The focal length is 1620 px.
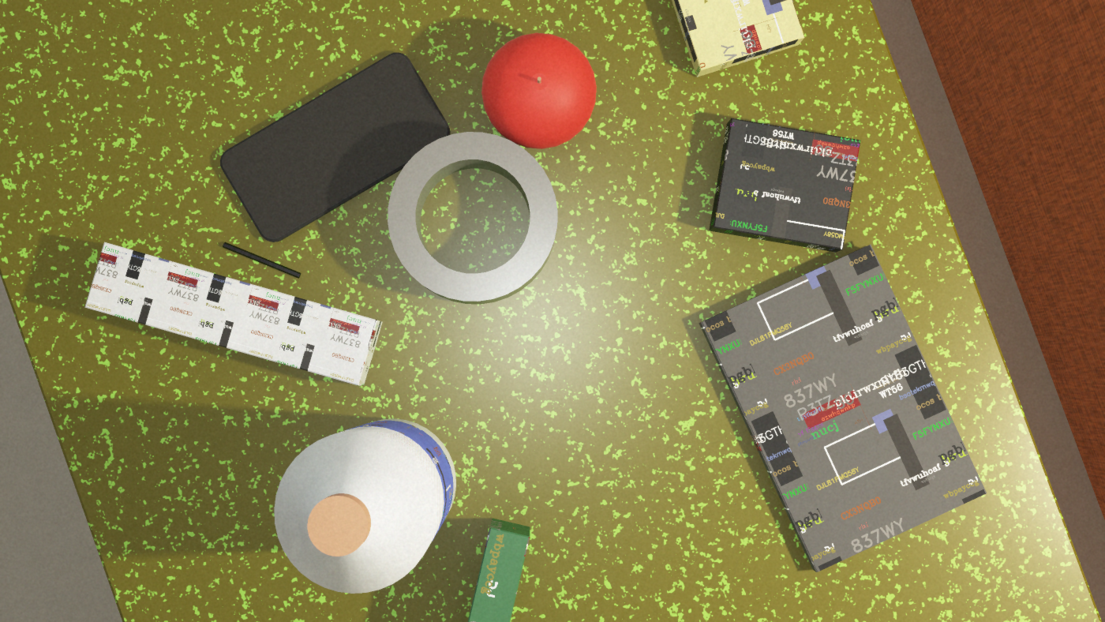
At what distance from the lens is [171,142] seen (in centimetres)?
112.1

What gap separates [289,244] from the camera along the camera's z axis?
1.120 meters

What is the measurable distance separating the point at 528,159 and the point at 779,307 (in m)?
0.199

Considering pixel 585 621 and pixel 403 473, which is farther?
pixel 585 621

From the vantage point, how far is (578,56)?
107.1 cm

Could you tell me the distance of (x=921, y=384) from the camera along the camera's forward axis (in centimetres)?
110.6

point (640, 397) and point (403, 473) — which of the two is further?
point (640, 397)

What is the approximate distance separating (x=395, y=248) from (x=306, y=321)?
0.078 metres

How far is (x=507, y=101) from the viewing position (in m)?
1.060

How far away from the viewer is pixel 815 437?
1104 mm

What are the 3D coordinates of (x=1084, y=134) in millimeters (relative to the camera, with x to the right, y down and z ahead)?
(479, -159, 1461)

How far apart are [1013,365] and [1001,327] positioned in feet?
0.148

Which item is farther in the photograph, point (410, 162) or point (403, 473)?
point (410, 162)

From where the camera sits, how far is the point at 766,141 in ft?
3.603

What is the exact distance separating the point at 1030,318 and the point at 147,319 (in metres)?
1.079

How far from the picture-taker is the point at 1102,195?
4.822ft

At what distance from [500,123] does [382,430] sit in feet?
0.817

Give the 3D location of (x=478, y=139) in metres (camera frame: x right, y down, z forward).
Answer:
(-0.049, -0.114, 1.076)

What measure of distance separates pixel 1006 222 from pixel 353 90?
90.6 centimetres

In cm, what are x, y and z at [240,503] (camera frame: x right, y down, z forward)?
(-21.4, 13.2, 111.3)

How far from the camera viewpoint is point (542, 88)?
1054mm
